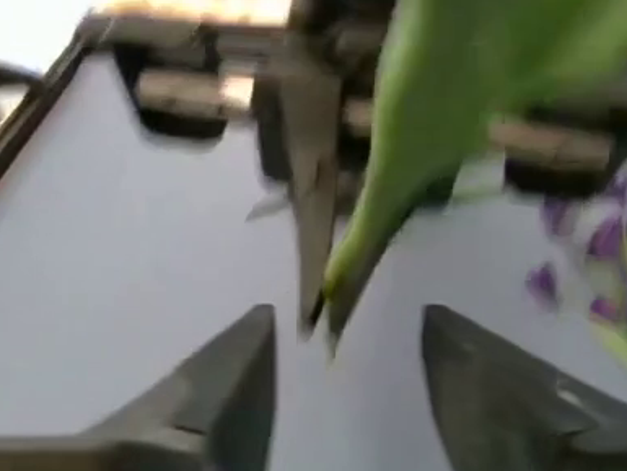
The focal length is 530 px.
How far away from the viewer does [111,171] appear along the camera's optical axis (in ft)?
1.604

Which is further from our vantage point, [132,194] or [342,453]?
[132,194]

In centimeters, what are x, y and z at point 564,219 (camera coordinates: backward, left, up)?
(-45.5, -21.4, 1.4)

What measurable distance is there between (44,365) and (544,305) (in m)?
0.361

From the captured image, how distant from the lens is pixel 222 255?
0.423m

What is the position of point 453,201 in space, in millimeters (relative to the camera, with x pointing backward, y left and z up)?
(-472, -124, 30)

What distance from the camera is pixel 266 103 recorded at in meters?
0.182

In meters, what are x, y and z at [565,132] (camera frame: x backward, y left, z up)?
(-0.178, -0.084, 0.034)

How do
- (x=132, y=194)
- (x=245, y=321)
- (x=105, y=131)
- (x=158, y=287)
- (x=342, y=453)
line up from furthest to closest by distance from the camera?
(x=105, y=131) > (x=132, y=194) > (x=158, y=287) > (x=342, y=453) > (x=245, y=321)

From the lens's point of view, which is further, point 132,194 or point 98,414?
point 132,194

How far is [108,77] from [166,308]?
34.4 centimetres

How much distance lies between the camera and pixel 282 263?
0.419 metres

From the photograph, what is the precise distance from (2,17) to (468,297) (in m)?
2.718

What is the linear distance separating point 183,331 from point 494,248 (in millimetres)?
255

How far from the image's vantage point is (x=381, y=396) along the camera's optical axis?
344 mm

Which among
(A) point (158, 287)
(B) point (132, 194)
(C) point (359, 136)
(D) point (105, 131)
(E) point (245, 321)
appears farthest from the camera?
(D) point (105, 131)

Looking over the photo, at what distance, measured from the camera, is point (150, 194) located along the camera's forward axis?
46.9 centimetres

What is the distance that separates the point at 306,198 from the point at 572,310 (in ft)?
1.007

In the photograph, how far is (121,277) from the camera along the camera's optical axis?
0.405 meters

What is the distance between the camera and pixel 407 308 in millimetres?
392

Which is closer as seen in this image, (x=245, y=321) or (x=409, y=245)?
(x=245, y=321)

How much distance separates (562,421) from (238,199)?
0.421 m

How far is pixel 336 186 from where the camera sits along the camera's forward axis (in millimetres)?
165
